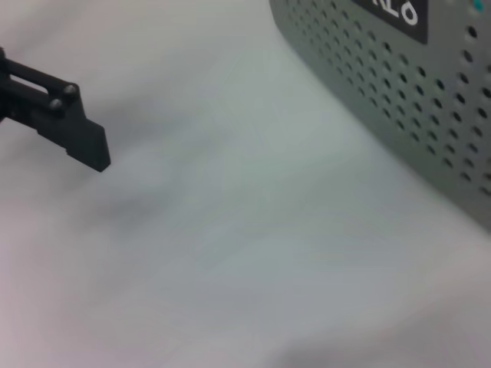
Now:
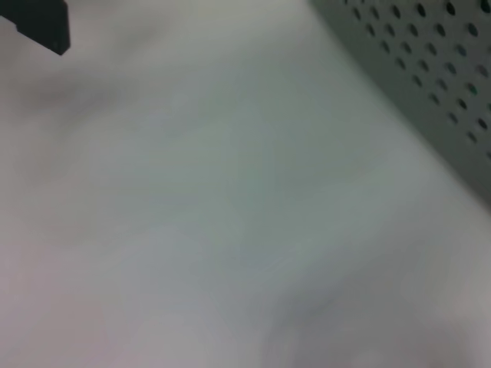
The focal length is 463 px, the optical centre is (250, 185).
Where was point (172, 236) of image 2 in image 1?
[234, 320]
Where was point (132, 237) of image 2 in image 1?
[199, 323]
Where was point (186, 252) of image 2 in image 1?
[247, 335]
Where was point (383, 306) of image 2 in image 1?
out of view
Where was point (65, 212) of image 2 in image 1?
[141, 303]
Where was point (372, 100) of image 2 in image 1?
[411, 183]
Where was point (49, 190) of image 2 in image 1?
[128, 285]
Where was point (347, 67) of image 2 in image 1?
[384, 157]
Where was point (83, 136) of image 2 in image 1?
[157, 236]
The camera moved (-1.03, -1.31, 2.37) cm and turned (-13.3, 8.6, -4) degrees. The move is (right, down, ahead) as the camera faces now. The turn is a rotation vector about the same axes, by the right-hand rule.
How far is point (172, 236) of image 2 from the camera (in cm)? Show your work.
In image 1: (234, 320)
Lens distortion: small
Without the rotation = (234, 320) rotated by (13.3, -8.6, 4) degrees = (160, 206)
Disparity in y = 206 - 236 = -30 px
Pixels from centre = 206 - 185 = 21 px
Depth = (focal length × move down - pixels from centre × move ahead) / disparity = (463 × (-1.31) - 21 × 2.37) / (-30) = (-606.53 - 49.77) / (-30) = -656.3 / (-30) = 21.9 cm
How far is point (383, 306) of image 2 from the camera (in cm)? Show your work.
In image 1: out of view, so can't triangulate
Depth by eye ≈ 19.6 cm
